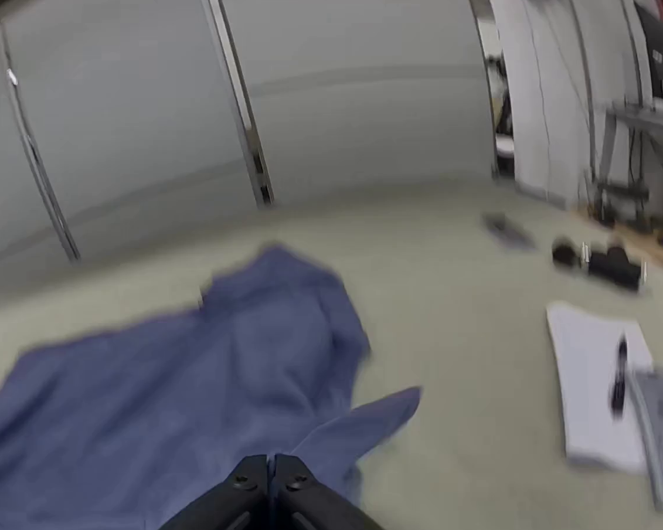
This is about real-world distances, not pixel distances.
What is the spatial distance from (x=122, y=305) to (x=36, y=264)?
143.8cm

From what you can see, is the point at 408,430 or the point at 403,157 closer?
the point at 408,430

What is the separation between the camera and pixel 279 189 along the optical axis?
149.4cm

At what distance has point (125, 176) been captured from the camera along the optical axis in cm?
130.7

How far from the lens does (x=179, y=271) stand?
604 mm

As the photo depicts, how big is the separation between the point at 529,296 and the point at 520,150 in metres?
2.376

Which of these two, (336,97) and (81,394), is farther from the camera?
(336,97)

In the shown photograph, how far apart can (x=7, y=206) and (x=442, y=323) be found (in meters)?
1.960

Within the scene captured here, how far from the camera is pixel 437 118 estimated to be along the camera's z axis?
151.3 cm

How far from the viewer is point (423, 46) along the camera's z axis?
4.442ft

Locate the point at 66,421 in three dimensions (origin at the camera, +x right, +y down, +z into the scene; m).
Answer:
(-0.267, 0.152, 0.237)

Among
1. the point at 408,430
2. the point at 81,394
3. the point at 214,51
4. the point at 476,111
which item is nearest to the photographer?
the point at 408,430

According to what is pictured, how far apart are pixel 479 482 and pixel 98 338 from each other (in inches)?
18.97

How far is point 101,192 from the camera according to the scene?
4.256 ft

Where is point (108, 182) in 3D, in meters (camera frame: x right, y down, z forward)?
(-1.002, -0.427, 1.291)

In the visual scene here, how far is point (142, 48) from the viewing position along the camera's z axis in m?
1.097

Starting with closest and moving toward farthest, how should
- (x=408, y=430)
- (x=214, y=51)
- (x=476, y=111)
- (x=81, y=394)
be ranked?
(x=408, y=430) → (x=81, y=394) → (x=214, y=51) → (x=476, y=111)

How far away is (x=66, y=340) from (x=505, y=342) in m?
0.589

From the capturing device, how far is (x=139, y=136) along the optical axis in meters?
1.255

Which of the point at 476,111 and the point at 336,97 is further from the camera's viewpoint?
the point at 476,111

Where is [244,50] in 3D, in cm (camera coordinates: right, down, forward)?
(-31.3, -91.9, 120.7)

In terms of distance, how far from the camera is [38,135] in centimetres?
108.6

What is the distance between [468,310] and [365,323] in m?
0.123
